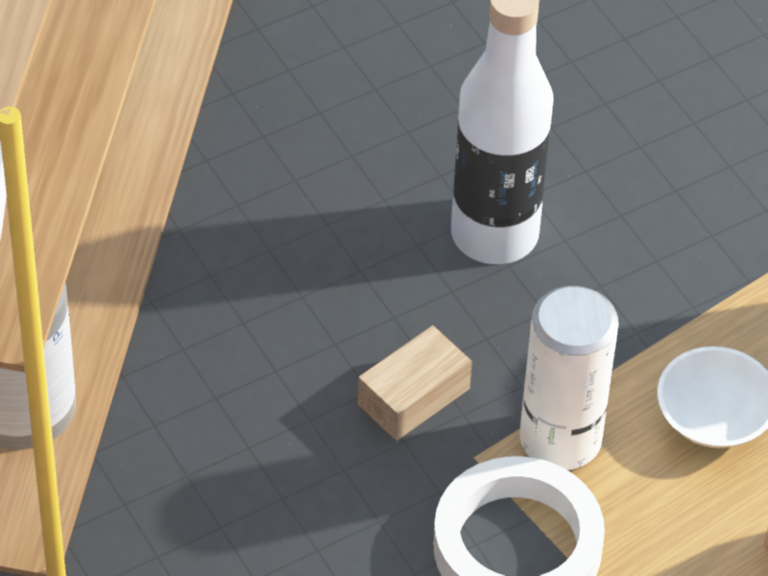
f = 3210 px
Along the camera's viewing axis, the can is 2.0 m out.
